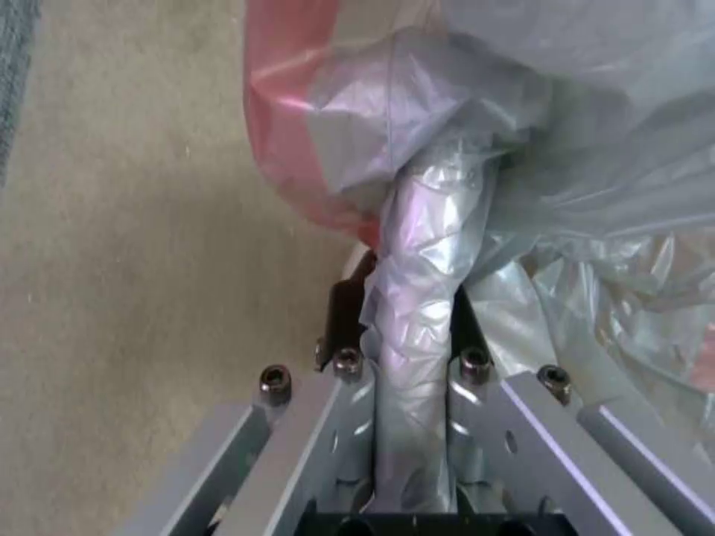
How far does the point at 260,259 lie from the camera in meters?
0.334

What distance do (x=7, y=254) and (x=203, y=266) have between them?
151 millimetres

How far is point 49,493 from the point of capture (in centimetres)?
26.7

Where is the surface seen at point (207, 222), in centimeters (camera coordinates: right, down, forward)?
(-13.7, -3.1, 32.9)

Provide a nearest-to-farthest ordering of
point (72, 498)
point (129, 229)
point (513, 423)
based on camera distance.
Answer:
point (513, 423)
point (72, 498)
point (129, 229)

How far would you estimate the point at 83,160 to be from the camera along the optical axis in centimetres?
31.6

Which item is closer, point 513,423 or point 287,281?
point 513,423

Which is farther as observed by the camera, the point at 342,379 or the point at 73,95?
the point at 73,95

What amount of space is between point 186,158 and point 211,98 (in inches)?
2.04

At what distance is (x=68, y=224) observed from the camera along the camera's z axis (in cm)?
30.4

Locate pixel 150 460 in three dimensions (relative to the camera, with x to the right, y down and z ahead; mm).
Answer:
(-164, 114, 285)

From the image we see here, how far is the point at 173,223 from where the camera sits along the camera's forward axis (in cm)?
32.3

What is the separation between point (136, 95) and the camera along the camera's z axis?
335mm

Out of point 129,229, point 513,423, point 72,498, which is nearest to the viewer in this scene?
point 513,423

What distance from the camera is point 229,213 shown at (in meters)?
0.335

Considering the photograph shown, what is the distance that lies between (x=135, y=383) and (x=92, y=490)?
63 millimetres

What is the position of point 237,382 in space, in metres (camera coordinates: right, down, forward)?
(-0.103, 0.073, 0.309)

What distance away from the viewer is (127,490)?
27.8 centimetres

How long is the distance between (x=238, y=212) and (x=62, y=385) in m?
0.172

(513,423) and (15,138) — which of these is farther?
(15,138)

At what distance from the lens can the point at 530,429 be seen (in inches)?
2.91

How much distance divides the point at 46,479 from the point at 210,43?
1.025 feet

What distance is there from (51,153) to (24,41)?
8.5 cm
